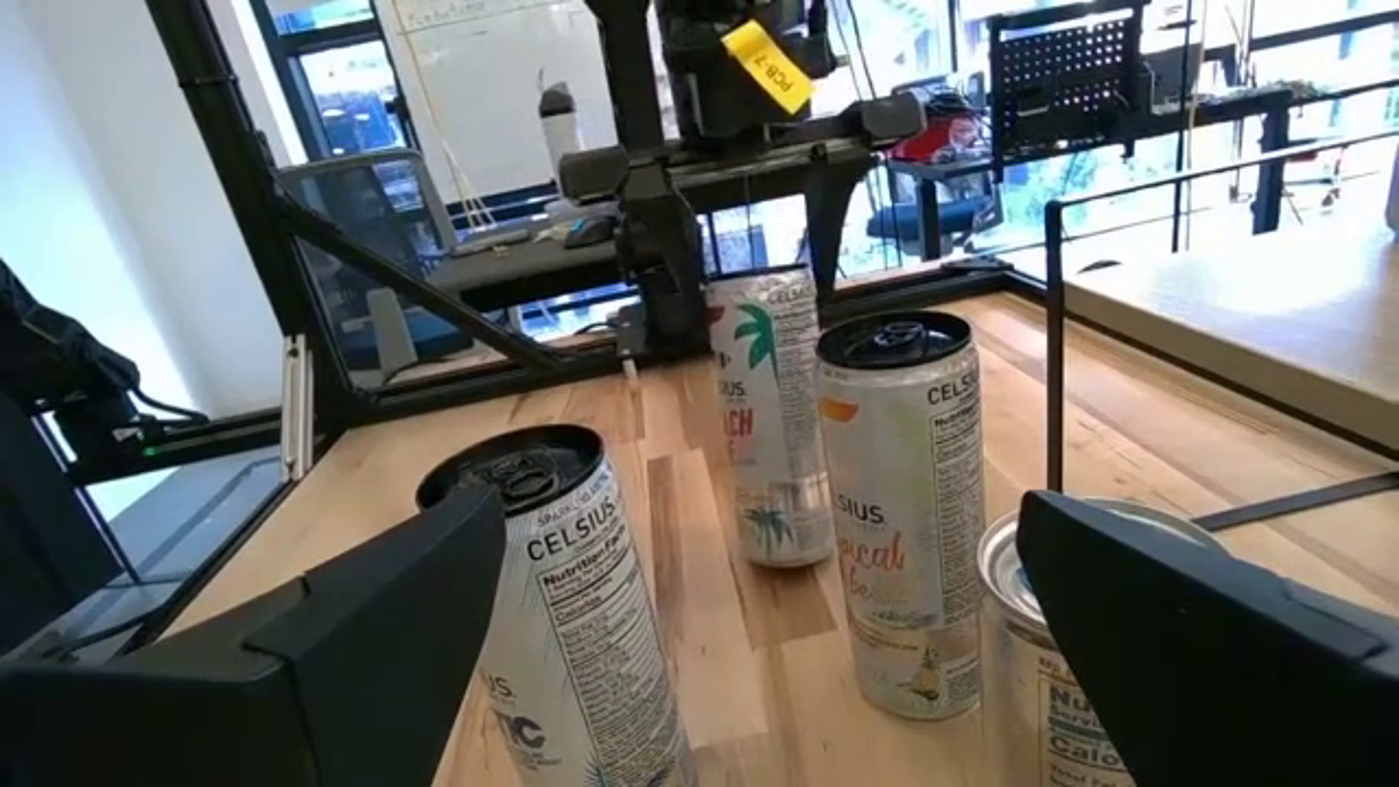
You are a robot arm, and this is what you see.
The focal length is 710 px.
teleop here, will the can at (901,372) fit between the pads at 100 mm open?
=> Yes.
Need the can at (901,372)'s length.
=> Approximately 161 mm.
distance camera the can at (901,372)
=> Approximately 228 mm.
